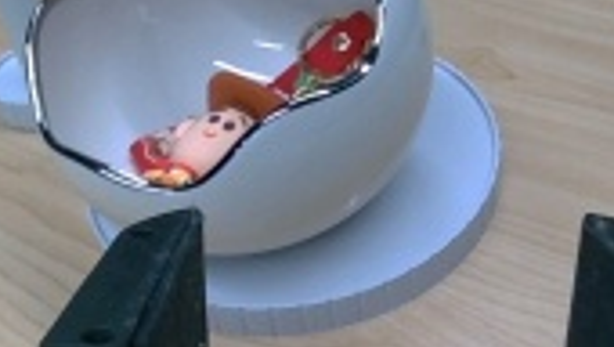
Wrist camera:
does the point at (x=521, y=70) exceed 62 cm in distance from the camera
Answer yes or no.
no
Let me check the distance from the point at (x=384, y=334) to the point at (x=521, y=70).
roughly 16.0 cm
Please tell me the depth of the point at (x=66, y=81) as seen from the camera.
roughly 28.5 cm
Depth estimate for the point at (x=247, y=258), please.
roughly 28.0 cm
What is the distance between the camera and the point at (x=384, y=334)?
roughly 26.4 cm
